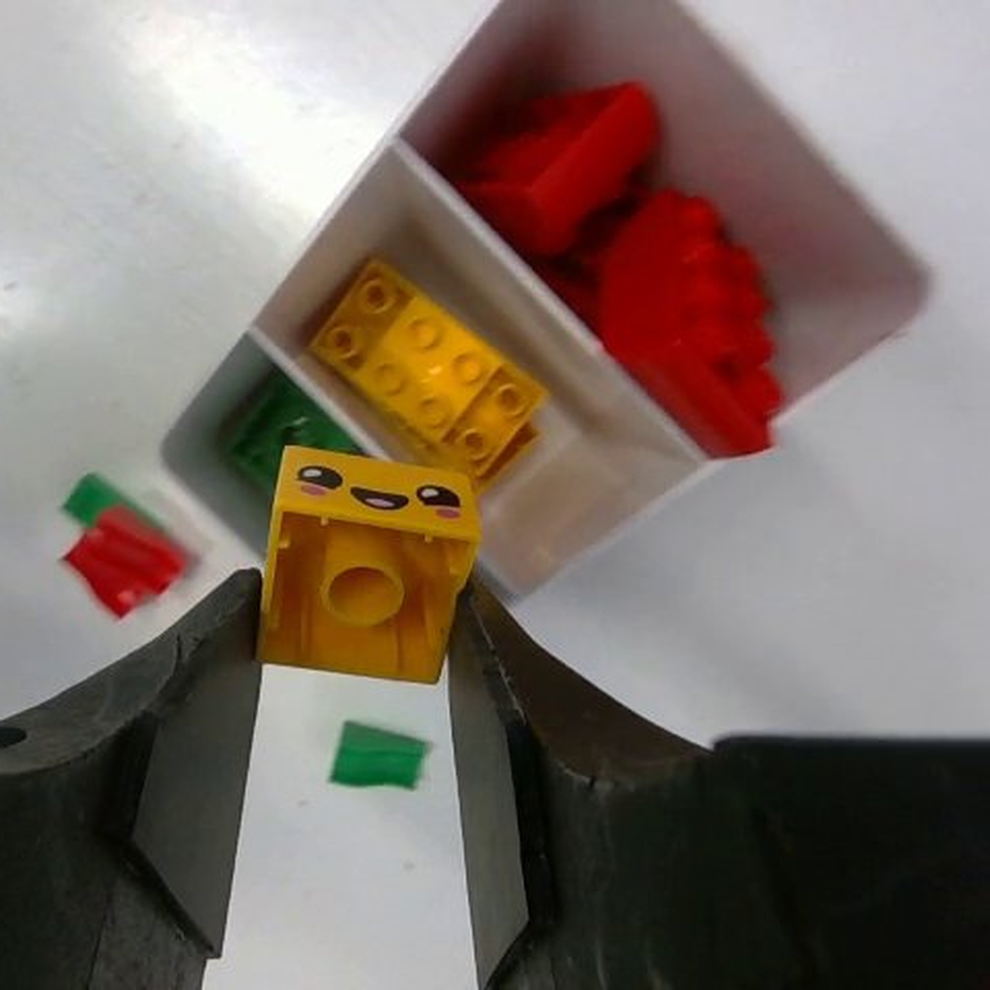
How wide should I open the fingers to get around the green brick at 374,757?
1.9 centimetres
How broad is the yellow smiley-face brick at 374,537?
3.2 centimetres
So how long's the green brick at 374,757?
3.1 centimetres
depth of the yellow smiley-face brick at 374,537
13.3 centimetres
Report the depth value at the white three-compartment tray at 846,283.
15.8 centimetres
How far are the yellow smiley-face brick at 374,537 and the green brick at 374,757 from each other?
18.1 centimetres
